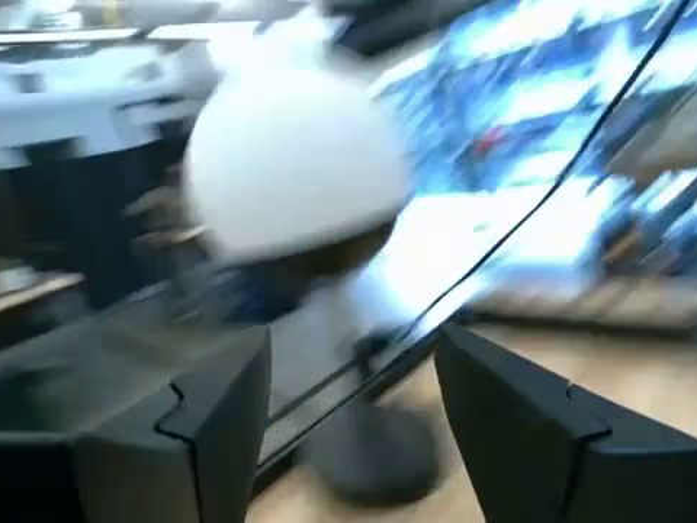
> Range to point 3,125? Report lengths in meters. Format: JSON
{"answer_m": 3.04}
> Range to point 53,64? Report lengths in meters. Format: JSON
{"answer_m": 3.26}
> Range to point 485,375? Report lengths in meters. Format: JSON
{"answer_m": 0.08}
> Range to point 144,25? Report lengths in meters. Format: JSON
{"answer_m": 3.62}
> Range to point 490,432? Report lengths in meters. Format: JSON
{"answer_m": 0.08}
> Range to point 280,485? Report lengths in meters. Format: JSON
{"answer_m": 0.48}
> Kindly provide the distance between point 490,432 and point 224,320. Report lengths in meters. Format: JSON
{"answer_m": 3.68}
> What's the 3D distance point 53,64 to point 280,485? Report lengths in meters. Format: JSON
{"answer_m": 3.85}
